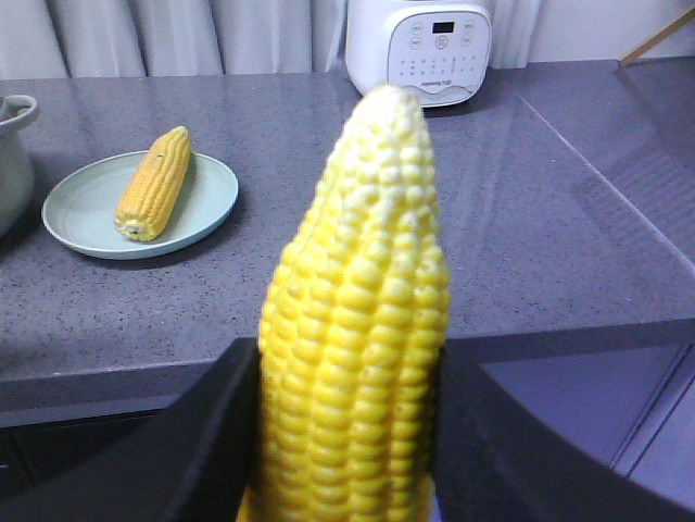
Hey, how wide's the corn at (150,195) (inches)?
roughly 2.0 inches
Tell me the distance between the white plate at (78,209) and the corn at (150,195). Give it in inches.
roughly 3.8 inches
